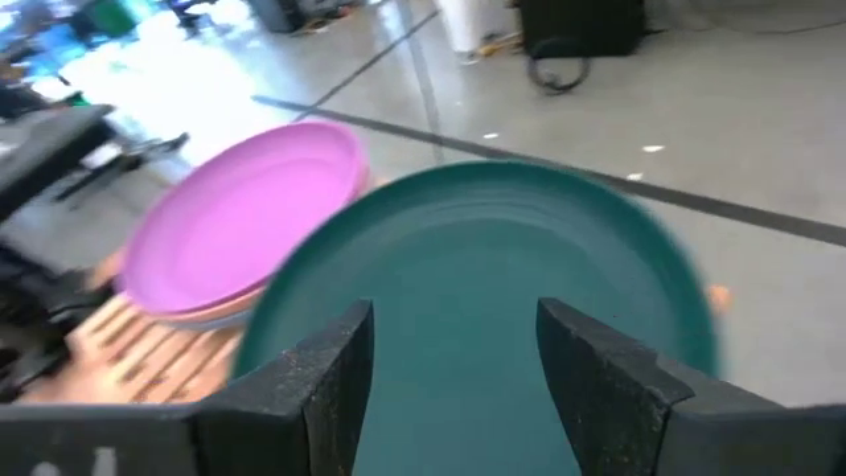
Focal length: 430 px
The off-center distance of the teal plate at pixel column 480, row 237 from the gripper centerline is 2.3 cm right.
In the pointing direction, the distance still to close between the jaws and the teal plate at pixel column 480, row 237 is 13.2 cm.
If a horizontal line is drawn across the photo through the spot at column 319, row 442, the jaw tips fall above it.
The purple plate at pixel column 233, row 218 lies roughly 29.1 cm from the fingertips.
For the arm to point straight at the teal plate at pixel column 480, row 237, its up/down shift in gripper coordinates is 2.8 cm down.
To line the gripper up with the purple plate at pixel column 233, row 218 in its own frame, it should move 16.4 cm left and 4.9 cm down.
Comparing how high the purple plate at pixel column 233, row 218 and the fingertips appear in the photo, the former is higher.
